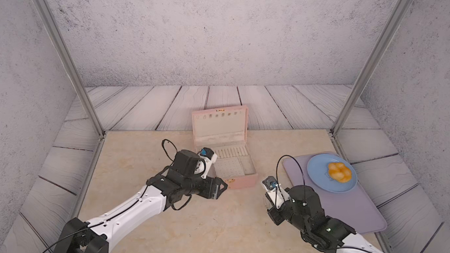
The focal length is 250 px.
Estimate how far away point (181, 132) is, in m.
1.246
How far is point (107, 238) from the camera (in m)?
0.450
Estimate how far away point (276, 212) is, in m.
0.720
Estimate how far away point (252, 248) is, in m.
0.868
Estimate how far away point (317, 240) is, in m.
0.574
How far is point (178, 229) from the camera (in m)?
0.915
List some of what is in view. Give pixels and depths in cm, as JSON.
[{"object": "yellow pastry", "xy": [338, 171], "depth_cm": 103.2}]
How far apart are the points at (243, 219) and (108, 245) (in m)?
0.603
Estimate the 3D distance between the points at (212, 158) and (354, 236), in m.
0.411
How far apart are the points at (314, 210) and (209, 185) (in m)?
0.286
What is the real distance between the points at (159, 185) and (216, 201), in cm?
41.5
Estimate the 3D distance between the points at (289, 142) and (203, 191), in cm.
62.6
